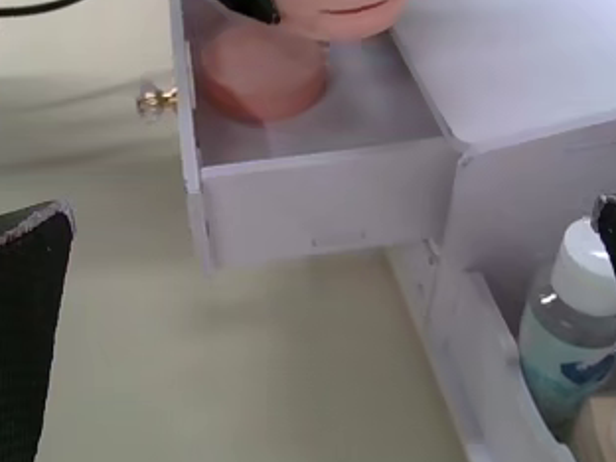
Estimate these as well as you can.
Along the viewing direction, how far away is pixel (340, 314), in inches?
Pixel (340, 314) sits about 13.8 inches away.

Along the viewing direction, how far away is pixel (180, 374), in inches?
Pixel (180, 374) sits about 13.0 inches away.

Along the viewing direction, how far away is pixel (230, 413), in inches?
Pixel (230, 413) sits about 12.6 inches away.

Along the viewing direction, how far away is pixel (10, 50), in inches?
Pixel (10, 50) sits about 18.9 inches away.

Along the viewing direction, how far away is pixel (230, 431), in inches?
Pixel (230, 431) sits about 12.4 inches away.

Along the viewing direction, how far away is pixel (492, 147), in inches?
Pixel (492, 147) sits about 9.7 inches away.

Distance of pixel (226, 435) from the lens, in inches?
The depth is 12.4 inches.

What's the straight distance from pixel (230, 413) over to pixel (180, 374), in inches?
Looks like 1.1 inches.

